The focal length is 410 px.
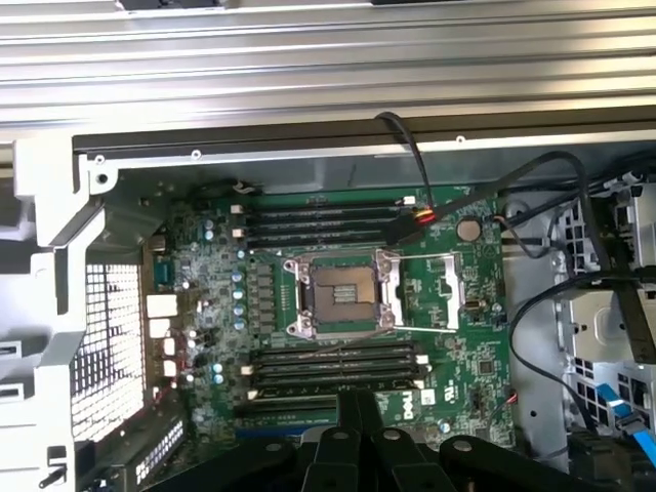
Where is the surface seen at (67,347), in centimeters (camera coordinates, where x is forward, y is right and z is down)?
(21.0, -13.7, 5.1)

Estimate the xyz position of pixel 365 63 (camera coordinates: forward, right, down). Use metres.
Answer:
(0.387, 0.037, -0.181)

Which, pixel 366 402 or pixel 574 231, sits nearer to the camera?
pixel 366 402

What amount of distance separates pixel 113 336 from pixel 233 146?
15.4cm

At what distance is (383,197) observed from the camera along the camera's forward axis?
1.173 ft

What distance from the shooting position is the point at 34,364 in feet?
1.18

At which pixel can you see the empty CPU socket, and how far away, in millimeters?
(343, 296), 356 millimeters

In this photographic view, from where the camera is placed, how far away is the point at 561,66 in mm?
389

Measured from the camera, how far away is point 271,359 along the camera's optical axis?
348 mm

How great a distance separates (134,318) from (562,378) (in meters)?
0.38

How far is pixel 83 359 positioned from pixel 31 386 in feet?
0.62

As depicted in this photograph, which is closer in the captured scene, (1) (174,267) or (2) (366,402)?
(2) (366,402)

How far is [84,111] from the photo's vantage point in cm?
38.2

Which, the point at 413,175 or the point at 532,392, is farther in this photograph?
the point at 532,392

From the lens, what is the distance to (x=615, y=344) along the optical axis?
0.28 m

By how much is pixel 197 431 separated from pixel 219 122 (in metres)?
0.28

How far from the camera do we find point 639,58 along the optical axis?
0.39 m

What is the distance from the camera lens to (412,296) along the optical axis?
14.12 inches
